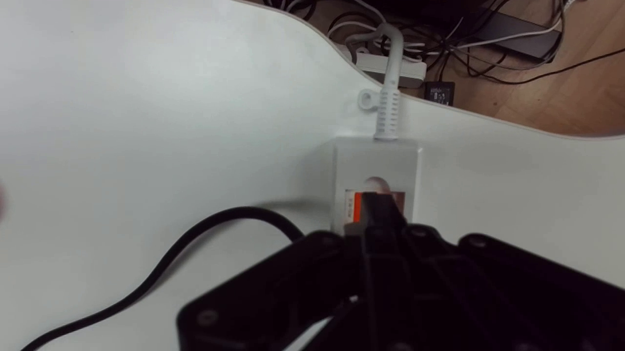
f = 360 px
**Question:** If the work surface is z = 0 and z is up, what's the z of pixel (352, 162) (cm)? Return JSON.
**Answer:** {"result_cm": 3.9}

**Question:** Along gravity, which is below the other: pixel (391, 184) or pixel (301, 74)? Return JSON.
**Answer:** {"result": "pixel (301, 74)"}

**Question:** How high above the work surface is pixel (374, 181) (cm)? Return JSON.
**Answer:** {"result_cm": 4.0}

